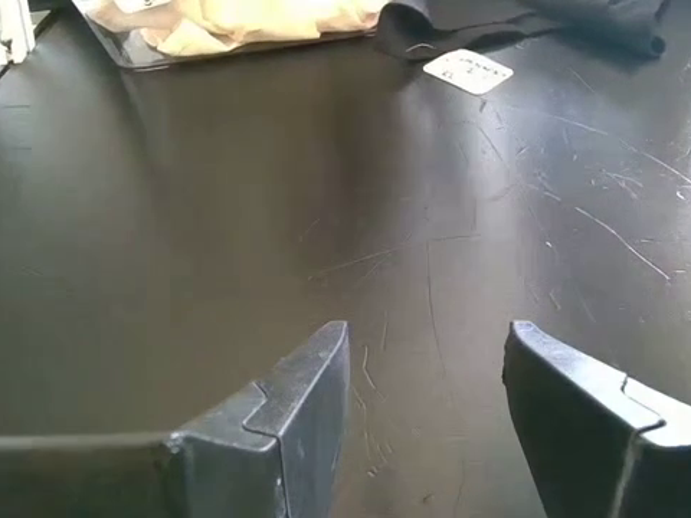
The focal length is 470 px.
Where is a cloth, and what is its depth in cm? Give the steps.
Location: (426, 28)
Opposite edges: (377, 30), (657, 30)
Size in the image = 657 − 377 = 280 px
Physical size ≈ 17.2 cm
Distance from the camera = focal length × physical size ÷ size in the image = 470 × 17.2 ÷ 280 = 28.9 cm
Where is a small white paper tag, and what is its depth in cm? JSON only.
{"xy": [461, 66], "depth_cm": 30.2}
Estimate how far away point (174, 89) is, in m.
0.321
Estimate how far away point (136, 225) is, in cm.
23.5
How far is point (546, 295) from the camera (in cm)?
18.5
